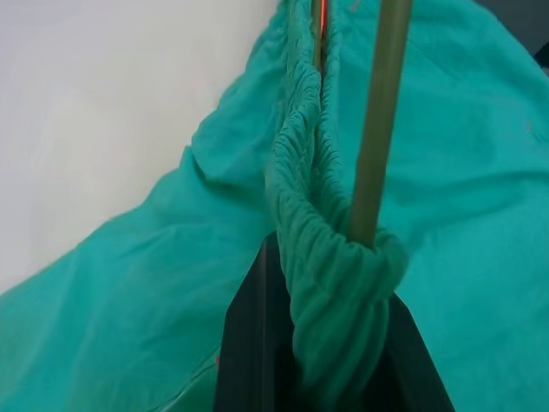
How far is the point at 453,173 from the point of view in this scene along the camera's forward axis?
0.567ft

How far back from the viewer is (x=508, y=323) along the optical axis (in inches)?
5.86

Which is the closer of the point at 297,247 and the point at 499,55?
the point at 297,247

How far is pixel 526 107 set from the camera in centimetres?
18.0

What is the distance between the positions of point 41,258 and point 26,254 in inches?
0.44

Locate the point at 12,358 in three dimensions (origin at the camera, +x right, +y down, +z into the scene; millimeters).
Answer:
(-120, 70, 154)

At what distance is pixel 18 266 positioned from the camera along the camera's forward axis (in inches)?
7.69

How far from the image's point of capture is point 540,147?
0.174 m

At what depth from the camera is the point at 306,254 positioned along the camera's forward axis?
58 mm

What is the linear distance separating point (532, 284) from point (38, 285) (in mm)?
240

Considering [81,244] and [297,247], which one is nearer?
[297,247]

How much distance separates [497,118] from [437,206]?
0.060 meters

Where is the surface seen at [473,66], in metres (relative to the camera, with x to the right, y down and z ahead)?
(0.109, -0.076, 0.184)

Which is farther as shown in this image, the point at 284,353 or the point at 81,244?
the point at 81,244

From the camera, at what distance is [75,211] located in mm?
207

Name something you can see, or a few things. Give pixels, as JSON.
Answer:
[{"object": "gathered waistband", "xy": [323, 258]}]

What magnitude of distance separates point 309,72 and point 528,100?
149 millimetres

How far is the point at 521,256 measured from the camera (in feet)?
0.527
